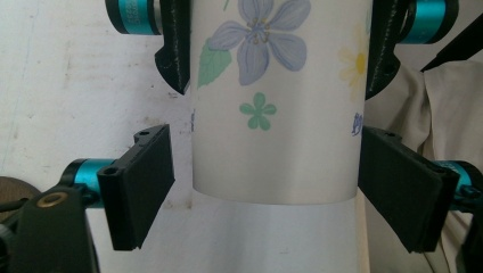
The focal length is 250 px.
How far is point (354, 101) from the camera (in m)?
0.060
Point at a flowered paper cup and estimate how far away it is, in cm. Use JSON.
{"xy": [279, 49], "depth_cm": 5.4}
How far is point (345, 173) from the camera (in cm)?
6.1
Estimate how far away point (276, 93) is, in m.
0.054
